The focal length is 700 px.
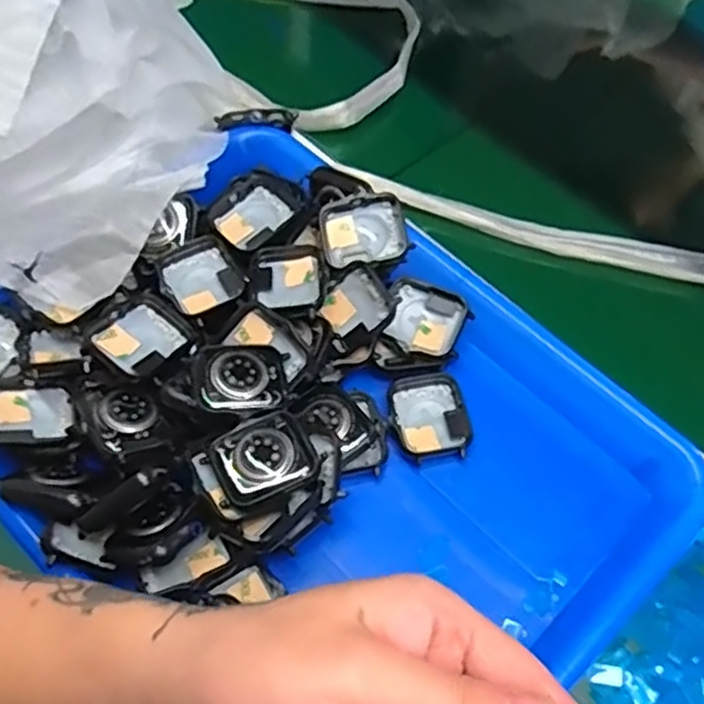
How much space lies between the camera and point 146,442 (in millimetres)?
309

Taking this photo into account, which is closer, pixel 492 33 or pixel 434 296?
pixel 434 296

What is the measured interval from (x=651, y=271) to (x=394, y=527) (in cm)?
22.4

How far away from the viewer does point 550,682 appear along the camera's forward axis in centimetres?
20.2

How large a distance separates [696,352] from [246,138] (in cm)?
29.4

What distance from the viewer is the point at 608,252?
1.389 feet

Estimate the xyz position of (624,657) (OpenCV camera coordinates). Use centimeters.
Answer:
(12.3, 13.8, 29.8)

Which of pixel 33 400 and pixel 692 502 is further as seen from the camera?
pixel 33 400

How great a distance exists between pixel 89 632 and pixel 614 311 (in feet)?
1.131

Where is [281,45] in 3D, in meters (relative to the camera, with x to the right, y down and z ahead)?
(-0.095, -0.411, 1.015)

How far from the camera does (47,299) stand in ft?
1.159

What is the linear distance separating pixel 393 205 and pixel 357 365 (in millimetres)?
85

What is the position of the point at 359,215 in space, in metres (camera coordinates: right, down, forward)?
(0.004, -0.069, 0.375)

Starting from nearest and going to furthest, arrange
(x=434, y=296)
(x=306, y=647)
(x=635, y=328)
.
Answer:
(x=306, y=647)
(x=434, y=296)
(x=635, y=328)

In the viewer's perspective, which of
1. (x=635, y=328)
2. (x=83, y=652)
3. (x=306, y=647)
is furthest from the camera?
(x=635, y=328)

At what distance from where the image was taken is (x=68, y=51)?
344mm

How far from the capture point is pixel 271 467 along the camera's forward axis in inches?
11.57

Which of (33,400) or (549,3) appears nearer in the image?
(33,400)

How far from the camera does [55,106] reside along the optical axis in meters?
0.353

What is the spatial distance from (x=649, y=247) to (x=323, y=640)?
329mm

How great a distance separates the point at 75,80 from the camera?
35.1 centimetres

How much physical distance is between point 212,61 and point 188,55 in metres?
0.023

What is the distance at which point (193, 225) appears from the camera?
37.9cm
